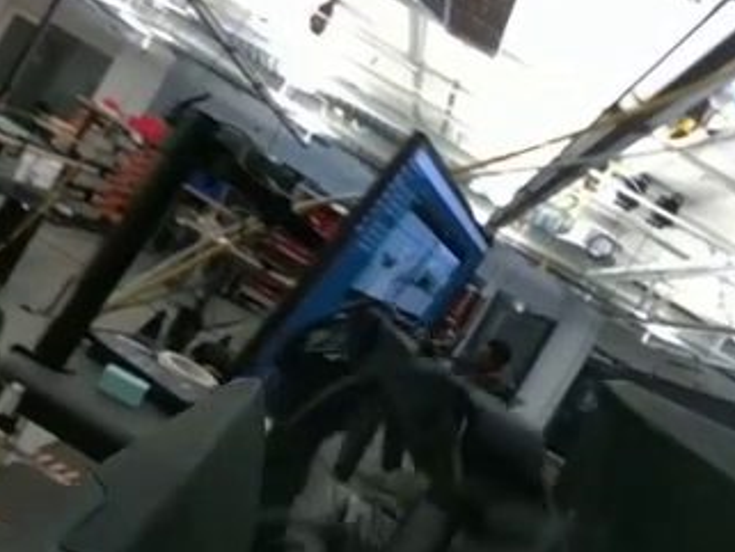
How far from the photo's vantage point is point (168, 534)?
0.068 meters

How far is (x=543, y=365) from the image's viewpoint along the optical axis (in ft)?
16.320

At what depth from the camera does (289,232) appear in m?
1.141

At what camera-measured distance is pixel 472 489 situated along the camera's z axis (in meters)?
0.399

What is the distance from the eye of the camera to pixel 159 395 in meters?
1.040

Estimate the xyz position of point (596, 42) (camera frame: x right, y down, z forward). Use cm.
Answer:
(112.7, -115.0, 365.6)

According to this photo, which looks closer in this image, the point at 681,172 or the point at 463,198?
the point at 463,198

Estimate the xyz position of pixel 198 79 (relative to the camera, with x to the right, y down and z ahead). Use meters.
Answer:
(-1.149, -1.333, 5.028)

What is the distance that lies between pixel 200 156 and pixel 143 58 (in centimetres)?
437.2

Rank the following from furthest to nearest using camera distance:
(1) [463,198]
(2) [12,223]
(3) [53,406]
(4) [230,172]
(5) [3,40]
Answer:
1. (5) [3,40]
2. (2) [12,223]
3. (1) [463,198]
4. (4) [230,172]
5. (3) [53,406]

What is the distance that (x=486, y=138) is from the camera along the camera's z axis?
4728mm

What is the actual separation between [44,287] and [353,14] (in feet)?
8.435

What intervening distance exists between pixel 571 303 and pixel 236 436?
16.603 feet

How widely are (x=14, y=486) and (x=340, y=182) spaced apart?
3.192 m

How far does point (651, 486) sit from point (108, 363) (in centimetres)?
106.3

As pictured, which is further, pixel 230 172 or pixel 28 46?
pixel 28 46

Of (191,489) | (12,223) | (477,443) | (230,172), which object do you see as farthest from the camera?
(12,223)

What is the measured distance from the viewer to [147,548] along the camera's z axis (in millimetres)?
63

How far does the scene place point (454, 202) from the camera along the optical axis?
3.637 ft

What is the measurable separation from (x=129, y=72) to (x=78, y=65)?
31.6cm

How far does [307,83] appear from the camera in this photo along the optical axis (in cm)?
490.5

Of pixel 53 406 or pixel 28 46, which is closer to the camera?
pixel 53 406

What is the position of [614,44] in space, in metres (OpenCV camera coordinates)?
(1.195, -1.118, 3.588)
